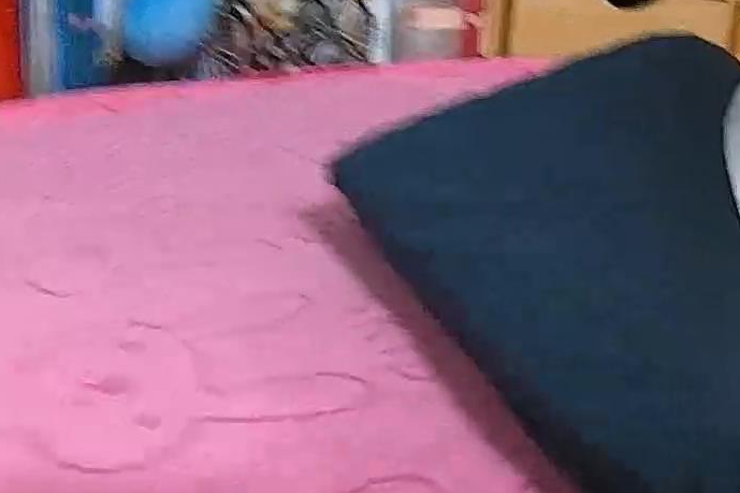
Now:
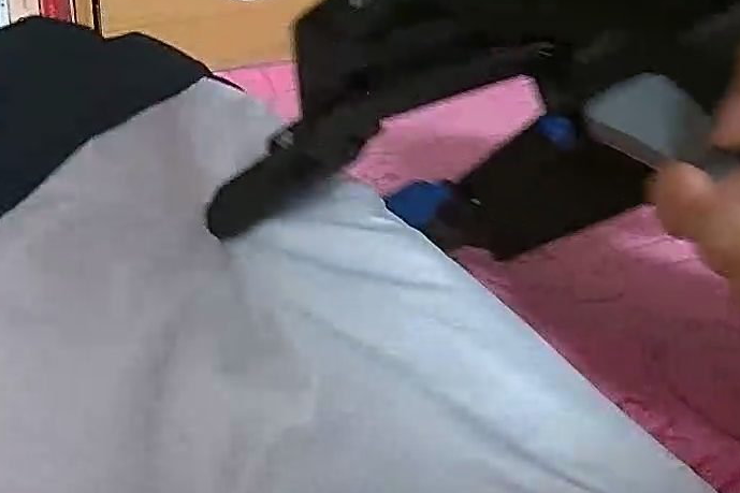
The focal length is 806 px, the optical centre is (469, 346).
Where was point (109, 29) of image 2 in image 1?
[519, 11]
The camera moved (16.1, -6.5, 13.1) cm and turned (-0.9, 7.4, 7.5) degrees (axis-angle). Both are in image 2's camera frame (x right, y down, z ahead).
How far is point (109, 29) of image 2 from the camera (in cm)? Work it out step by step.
Match in image 1: (519, 11)
Lens distortion: too large to triangulate
Depth by eye ≈ 45.5 cm
